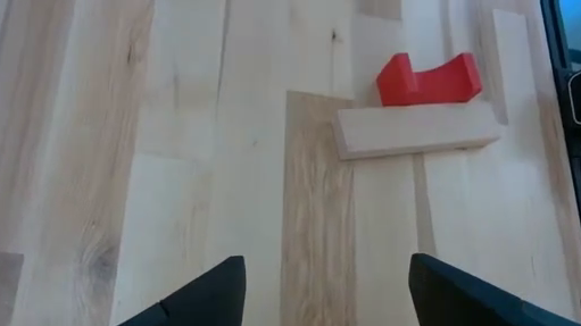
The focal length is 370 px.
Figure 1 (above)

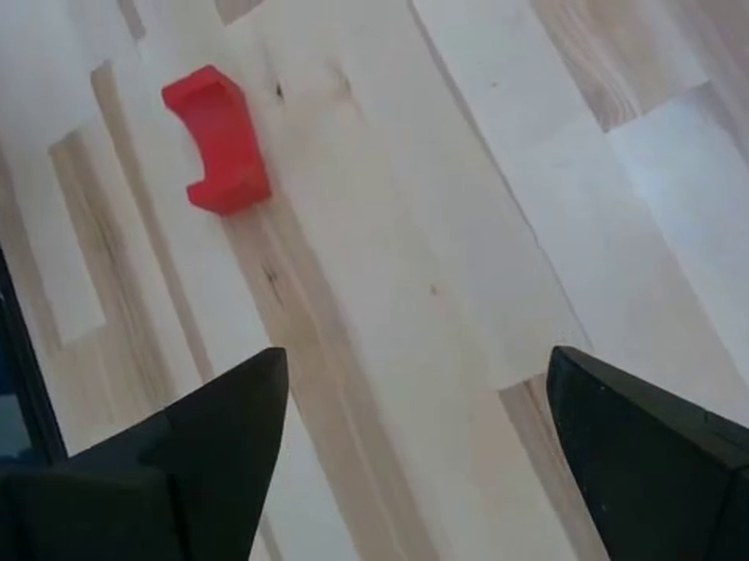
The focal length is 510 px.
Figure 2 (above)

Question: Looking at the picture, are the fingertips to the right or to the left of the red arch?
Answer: Right.

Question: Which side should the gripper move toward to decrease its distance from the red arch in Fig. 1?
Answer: Right.

